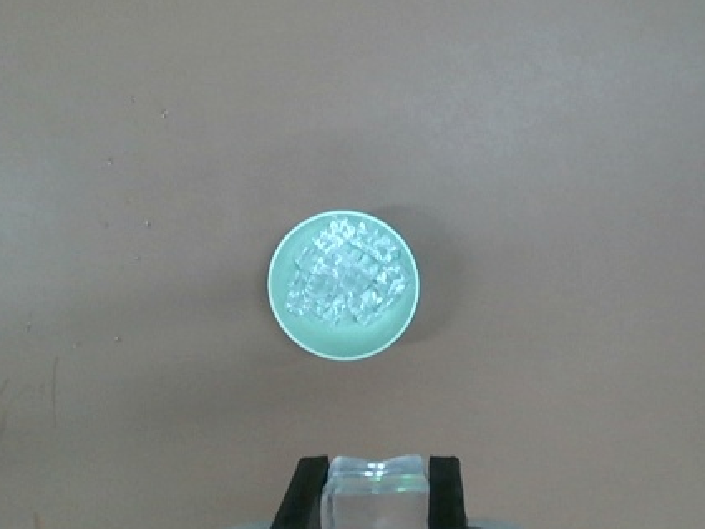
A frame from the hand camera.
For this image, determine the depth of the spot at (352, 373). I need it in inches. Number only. 24.9
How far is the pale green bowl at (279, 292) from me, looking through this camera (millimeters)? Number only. 593
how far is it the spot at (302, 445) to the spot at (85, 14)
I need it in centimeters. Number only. 45.8
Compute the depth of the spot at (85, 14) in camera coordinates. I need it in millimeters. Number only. 616
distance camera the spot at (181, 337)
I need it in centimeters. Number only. 64.8
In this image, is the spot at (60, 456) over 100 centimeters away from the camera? no
